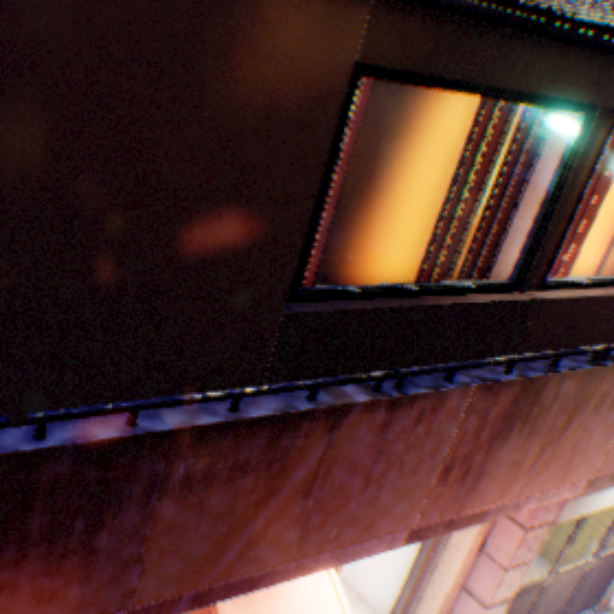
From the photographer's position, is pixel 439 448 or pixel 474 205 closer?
pixel 439 448

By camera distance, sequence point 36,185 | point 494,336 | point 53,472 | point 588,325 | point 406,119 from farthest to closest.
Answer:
point 588,325 → point 494,336 → point 406,119 → point 36,185 → point 53,472

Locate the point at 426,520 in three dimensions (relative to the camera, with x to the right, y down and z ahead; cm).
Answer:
(71, 137, 466)

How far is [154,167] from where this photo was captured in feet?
12.6

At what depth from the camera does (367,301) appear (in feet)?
18.6

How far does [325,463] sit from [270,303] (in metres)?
1.47

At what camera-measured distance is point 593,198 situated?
750 centimetres

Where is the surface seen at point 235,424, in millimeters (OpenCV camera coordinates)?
(-333, 530, 3130)

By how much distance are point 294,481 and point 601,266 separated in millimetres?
6278

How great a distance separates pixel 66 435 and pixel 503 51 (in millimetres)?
4046

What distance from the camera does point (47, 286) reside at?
3691 mm

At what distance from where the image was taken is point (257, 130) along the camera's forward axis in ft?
13.7

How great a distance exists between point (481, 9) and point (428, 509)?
2964mm

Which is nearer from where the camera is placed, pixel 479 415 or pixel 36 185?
pixel 36 185

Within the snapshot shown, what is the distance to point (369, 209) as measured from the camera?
6017 mm

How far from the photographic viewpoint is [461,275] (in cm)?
669

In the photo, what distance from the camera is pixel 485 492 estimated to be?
497cm

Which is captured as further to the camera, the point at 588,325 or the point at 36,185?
the point at 588,325

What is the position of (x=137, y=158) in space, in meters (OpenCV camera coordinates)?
(-0.93, -0.80, 3.74)

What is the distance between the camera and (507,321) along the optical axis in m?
6.84

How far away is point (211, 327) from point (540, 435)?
2.29 meters

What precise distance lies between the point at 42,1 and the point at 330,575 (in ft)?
15.7

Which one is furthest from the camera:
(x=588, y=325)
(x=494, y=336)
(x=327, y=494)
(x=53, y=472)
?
(x=588, y=325)
